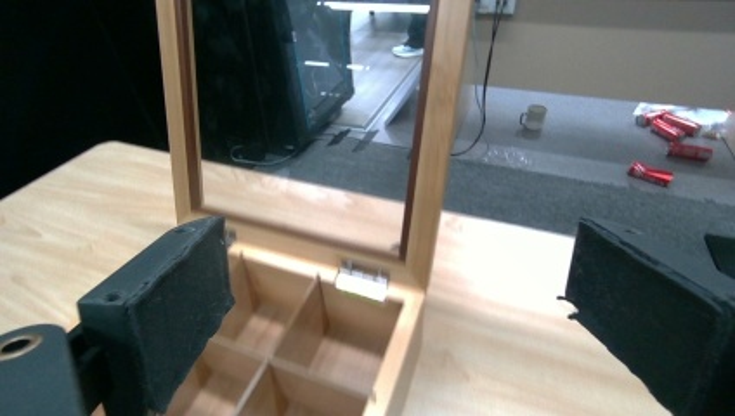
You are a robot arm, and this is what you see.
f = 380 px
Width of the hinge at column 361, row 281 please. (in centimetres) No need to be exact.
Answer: 2 centimetres.
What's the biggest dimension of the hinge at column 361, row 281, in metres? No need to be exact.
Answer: 0.04 metres.
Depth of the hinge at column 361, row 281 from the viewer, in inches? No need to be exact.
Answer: 11 inches.
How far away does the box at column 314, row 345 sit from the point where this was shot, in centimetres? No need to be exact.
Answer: 30 centimetres.
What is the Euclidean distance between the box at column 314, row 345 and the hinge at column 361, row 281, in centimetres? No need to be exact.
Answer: 7 centimetres.
